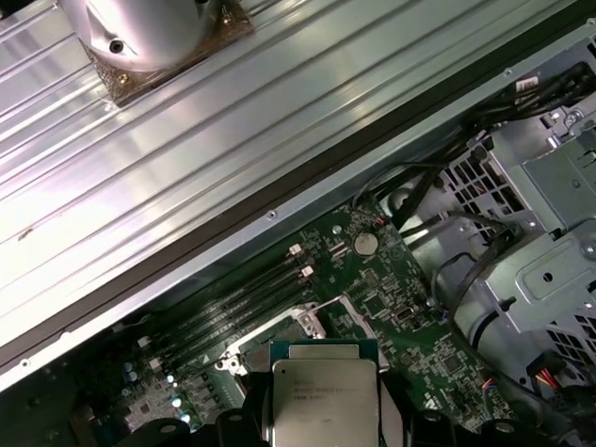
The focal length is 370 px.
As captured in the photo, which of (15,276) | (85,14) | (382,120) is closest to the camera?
(382,120)

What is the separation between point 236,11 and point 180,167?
0.166m

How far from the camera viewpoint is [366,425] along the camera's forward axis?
14.5 centimetres

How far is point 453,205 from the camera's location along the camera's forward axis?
0.343 metres

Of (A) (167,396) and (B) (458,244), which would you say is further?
(B) (458,244)

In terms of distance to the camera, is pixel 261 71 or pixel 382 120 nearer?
pixel 382 120

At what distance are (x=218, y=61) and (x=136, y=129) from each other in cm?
10.7

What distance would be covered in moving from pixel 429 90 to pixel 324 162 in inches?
2.51

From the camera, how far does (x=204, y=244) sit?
180 millimetres

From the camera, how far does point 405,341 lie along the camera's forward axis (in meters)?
0.313

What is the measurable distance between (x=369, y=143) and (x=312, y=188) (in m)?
0.036

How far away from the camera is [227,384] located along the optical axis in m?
0.313

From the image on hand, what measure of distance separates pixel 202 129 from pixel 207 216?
88 mm

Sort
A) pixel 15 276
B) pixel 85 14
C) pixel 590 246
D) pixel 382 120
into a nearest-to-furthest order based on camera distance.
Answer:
pixel 382 120 → pixel 590 246 → pixel 85 14 → pixel 15 276

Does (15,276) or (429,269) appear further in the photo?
(15,276)

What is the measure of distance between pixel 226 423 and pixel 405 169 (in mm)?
294

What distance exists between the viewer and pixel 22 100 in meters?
0.383

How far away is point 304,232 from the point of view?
32.8 cm

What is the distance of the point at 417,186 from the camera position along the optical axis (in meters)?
0.338

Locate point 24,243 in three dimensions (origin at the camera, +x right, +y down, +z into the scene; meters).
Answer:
(-0.272, 0.020, 0.366)

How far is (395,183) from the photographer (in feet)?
1.132

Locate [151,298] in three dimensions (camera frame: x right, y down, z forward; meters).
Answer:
(-0.071, 0.036, 0.178)

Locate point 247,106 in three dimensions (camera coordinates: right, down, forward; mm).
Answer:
(-51, -116, 373)
